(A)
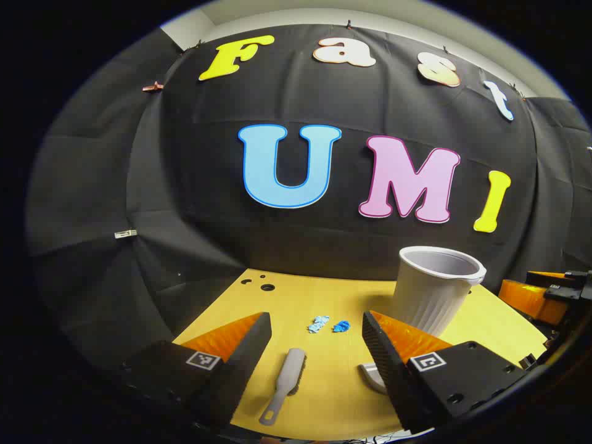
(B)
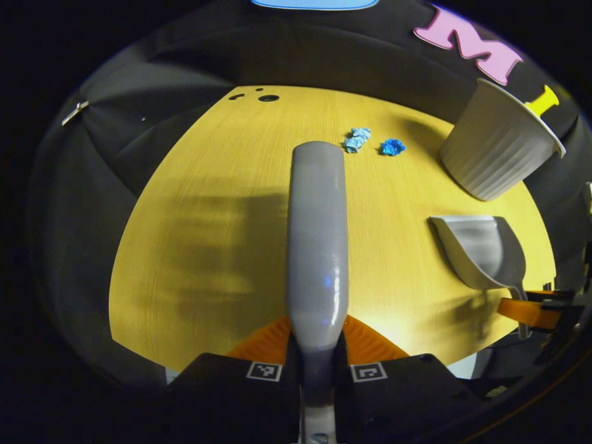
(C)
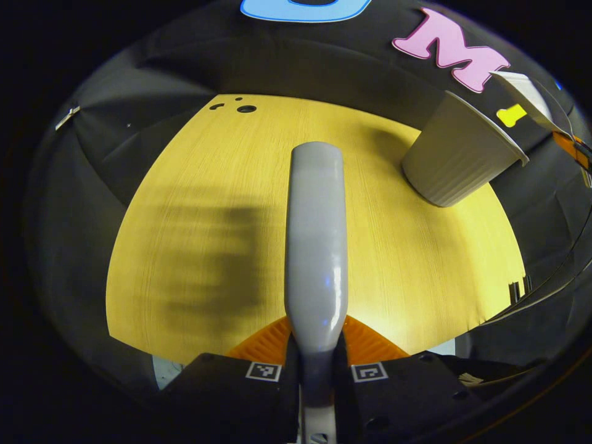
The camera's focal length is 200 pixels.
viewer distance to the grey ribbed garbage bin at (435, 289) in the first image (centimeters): 31.2
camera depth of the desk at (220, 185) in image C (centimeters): 23.5
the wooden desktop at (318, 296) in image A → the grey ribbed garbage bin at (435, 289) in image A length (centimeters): 42.3
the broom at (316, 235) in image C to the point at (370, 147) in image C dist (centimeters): 29.8
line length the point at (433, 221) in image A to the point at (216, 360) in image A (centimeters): 73.3
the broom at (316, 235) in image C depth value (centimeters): 10.1
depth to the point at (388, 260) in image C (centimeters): 21.5
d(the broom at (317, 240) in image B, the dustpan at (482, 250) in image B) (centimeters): 32.6
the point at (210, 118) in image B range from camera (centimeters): 36.6
